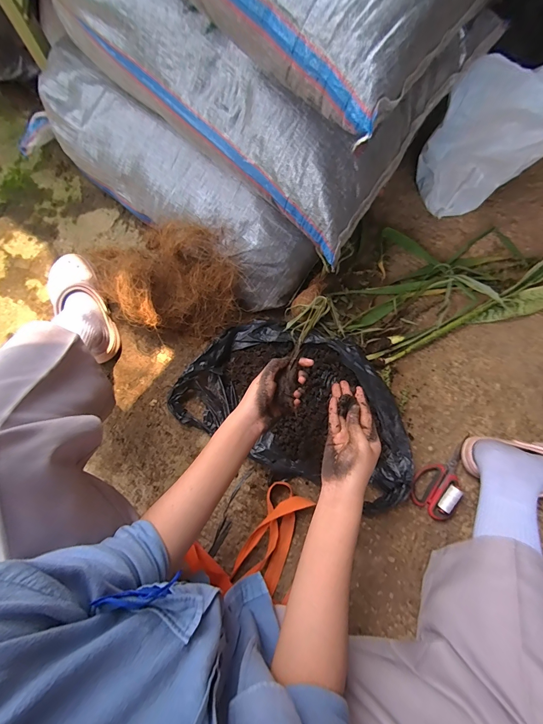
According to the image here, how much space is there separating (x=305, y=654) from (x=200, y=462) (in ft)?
0.784

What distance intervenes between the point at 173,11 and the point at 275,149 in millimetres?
244

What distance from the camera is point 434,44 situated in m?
0.387

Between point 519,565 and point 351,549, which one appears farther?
point 519,565

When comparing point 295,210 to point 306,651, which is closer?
point 306,651

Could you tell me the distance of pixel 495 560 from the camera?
480mm

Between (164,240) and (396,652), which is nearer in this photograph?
(396,652)

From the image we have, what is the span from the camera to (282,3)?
367 millimetres

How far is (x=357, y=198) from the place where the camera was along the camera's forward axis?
0.545m

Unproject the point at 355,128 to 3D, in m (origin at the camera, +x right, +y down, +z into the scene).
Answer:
(0.103, -0.287, 0.392)

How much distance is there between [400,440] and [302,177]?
1.713ft

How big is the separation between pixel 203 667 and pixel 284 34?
0.655 metres

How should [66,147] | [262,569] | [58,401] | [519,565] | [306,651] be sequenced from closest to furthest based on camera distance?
[306,651] → [58,401] → [519,565] → [262,569] → [66,147]

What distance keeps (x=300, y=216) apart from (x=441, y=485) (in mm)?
591

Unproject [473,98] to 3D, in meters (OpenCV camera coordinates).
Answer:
(0.408, -0.533, 0.645)

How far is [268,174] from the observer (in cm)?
54.9

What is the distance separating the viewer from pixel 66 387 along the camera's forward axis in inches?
16.46

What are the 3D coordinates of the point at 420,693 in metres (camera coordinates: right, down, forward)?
(0.192, 0.427, 0.411)

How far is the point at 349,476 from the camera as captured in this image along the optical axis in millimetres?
393

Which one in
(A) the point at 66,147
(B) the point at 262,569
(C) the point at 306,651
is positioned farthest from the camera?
(A) the point at 66,147

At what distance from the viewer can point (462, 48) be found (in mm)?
563

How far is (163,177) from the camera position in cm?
69.2

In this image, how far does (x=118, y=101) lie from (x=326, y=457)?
2.719 ft
